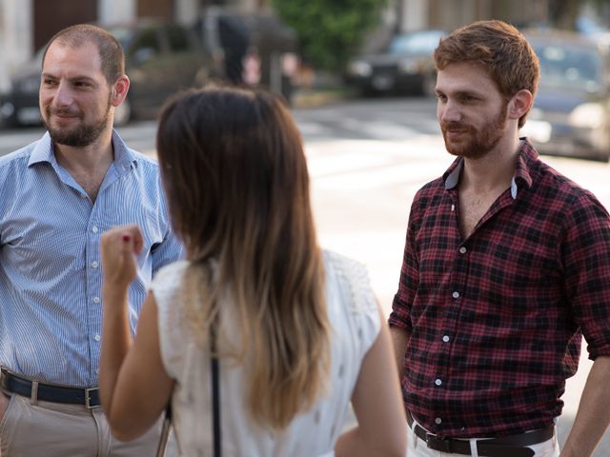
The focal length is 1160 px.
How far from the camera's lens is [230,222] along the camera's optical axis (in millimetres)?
2193

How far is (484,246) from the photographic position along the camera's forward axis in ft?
9.95

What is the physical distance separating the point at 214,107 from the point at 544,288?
1129mm

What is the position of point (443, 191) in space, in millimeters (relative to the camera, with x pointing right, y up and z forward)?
(386, 102, 3225)

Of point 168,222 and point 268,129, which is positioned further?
point 168,222

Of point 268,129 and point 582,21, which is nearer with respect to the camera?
point 268,129

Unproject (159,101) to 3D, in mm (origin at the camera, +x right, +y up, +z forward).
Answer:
(-2491, 2181, 19844)

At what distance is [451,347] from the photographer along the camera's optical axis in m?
3.00

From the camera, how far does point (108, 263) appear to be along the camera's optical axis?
2273 millimetres

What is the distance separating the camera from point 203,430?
2205mm

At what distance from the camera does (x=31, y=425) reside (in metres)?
3.33

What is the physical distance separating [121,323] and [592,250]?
4.05 feet

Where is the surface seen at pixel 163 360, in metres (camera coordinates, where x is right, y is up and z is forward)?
(-0.26, -0.25, 2.16)

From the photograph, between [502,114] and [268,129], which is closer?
[268,129]

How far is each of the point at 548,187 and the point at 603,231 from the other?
19 cm

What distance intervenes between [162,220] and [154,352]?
1.45 m

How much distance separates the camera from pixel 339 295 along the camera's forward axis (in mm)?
2316

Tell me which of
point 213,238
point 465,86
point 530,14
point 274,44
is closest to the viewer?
point 213,238

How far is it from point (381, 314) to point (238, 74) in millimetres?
21143

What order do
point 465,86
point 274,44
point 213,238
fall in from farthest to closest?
point 274,44 → point 465,86 → point 213,238

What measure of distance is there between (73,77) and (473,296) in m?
1.37

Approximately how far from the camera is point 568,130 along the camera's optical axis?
47.9 ft

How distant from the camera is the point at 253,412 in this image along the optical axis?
7.14 ft
